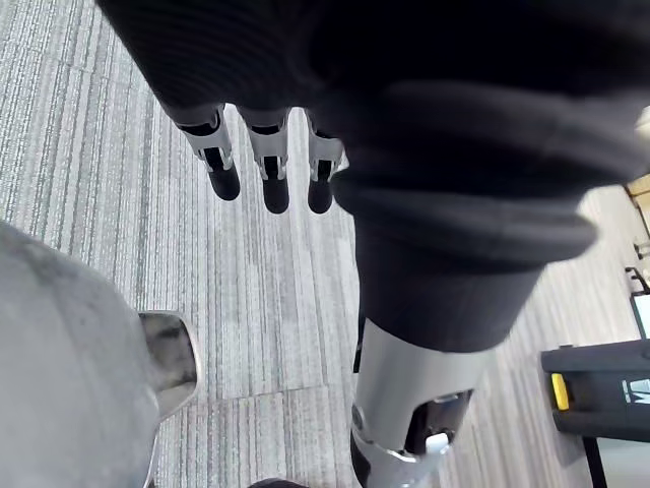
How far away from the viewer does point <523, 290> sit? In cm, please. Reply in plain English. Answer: Point <523, 290> lies at roughly 6.4 cm from the camera.
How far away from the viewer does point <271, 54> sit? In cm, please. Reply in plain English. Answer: Point <271, 54> lies at roughly 5.7 cm from the camera.
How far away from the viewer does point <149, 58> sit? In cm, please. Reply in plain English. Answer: Point <149, 58> lies at roughly 6.7 cm from the camera.
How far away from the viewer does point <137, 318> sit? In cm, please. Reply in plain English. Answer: Point <137, 318> lies at roughly 11.5 cm from the camera.
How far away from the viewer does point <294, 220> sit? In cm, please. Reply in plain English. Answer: Point <294, 220> lies at roughly 53.4 cm from the camera.
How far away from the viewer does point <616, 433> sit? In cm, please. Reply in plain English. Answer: Point <616, 433> lies at roughly 93.6 cm from the camera.
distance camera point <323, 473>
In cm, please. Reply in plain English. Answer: Looking through the camera, point <323, 473> is about 43.3 cm away.
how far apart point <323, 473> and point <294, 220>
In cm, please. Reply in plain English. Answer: The distance separating point <323, 473> and point <294, 220> is roughly 38.5 cm.
